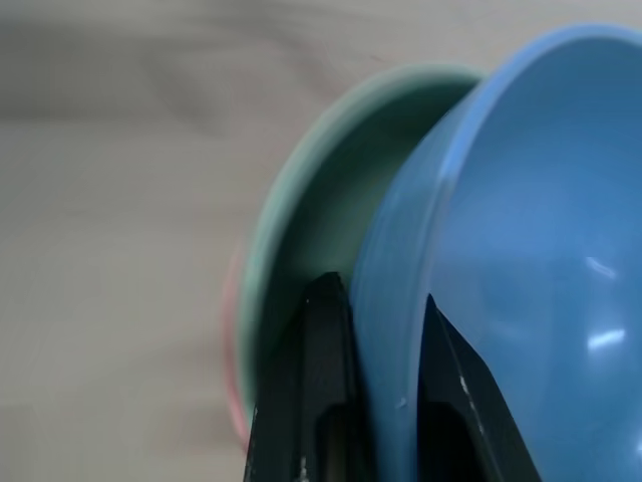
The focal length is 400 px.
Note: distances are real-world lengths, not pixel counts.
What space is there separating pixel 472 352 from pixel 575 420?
0.351 feet

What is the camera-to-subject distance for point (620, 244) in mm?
134

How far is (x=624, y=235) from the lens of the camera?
0.132 m

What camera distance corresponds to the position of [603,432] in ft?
0.445

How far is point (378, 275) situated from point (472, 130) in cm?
2.7

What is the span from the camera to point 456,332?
6.6cm

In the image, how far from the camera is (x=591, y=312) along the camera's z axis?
0.468 feet

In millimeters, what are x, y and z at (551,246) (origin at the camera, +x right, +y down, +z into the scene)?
(81, 2, 134)

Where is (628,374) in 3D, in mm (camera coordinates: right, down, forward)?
(112, 48, 140)

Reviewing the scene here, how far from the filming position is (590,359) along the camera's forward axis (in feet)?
0.465

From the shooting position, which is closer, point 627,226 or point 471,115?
point 471,115

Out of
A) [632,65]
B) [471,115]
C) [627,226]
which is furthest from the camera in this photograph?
[627,226]

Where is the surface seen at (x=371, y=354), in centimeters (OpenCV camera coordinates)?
(0.9, 1.9, 6.5)

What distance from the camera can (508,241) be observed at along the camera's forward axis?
0.415 feet

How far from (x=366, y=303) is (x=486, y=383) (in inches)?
0.87

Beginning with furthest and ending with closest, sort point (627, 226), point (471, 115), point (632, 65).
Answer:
point (627, 226) → point (632, 65) → point (471, 115)

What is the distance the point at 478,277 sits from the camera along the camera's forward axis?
0.403 ft

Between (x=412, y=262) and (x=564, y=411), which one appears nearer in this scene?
(x=412, y=262)

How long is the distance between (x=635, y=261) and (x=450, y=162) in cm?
12.2

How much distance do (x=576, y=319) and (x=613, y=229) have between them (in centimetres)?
3.5

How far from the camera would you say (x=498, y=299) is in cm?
12.9
